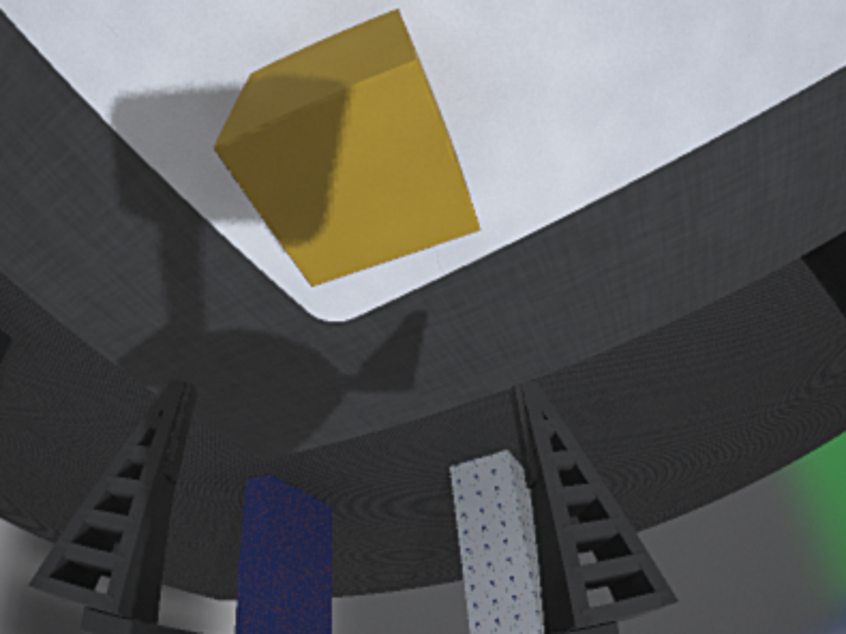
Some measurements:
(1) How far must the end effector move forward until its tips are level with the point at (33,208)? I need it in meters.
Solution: Roughly 0.05 meters.
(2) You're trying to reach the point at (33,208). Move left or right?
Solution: For the point at (33,208), it's left.
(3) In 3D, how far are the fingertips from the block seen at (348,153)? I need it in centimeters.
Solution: The block seen at (348,153) is 6 centimeters away.
